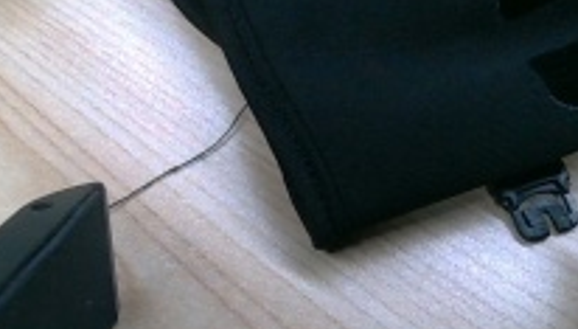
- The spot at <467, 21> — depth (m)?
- Close to 0.114 m.
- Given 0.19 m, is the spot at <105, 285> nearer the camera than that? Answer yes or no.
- Yes
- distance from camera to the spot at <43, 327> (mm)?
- Looks like 67 mm.
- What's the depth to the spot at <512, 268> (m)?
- Depth: 0.103 m.
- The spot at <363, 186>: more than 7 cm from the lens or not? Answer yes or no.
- Yes
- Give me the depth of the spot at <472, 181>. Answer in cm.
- That's 10.1 cm.
